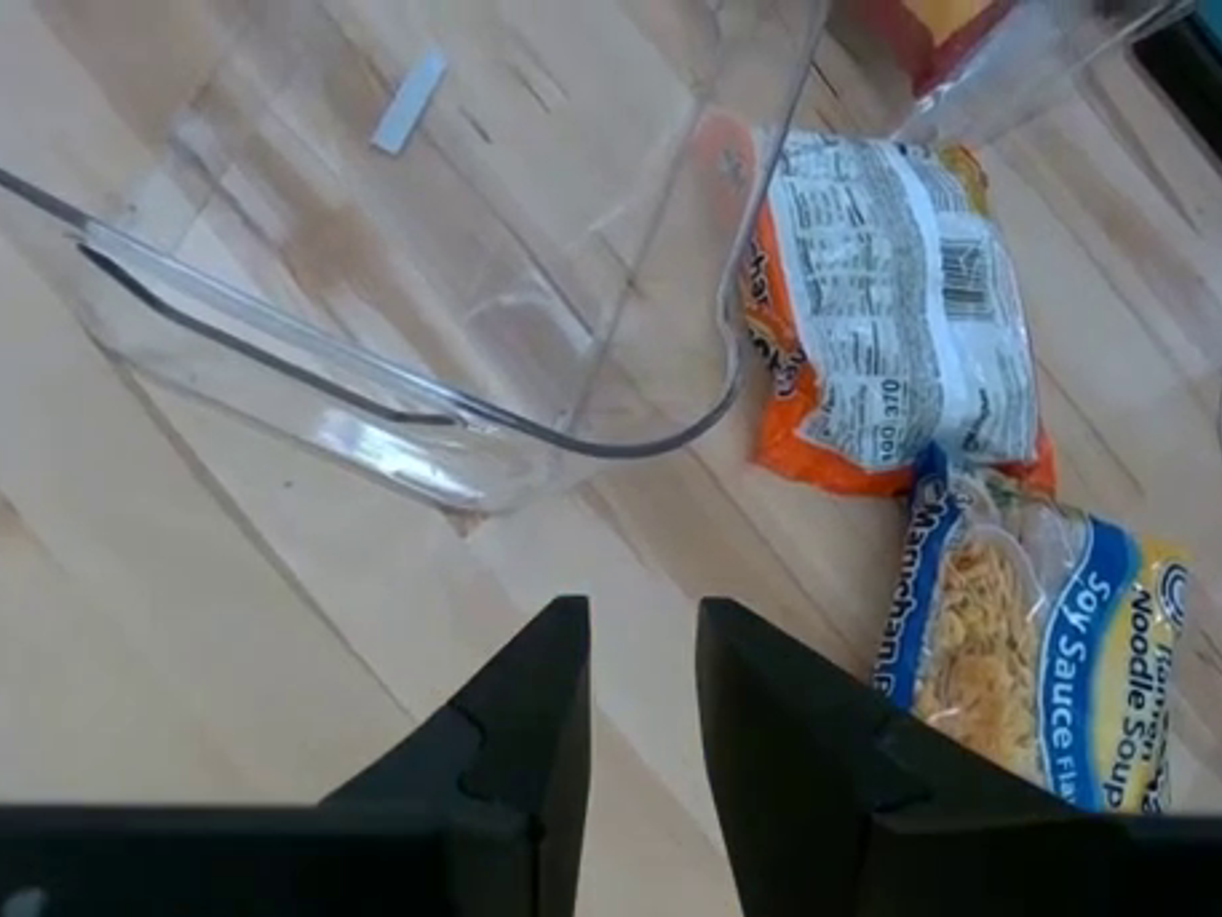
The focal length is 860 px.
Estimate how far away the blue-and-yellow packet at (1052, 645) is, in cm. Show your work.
Actual size: about 9.1 cm
Edge pixels: (899, 579), (1169, 696)
Size in pixels = sqrt((1169 - 899)^2 + (696 - 579)^2) = 294 px
Depth = focal length * actual size / size in pixels = 860 * 9.1 / 294 = 26.6 cm
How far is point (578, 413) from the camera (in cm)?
27.8
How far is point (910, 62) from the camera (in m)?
0.338
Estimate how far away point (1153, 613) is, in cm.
27.3
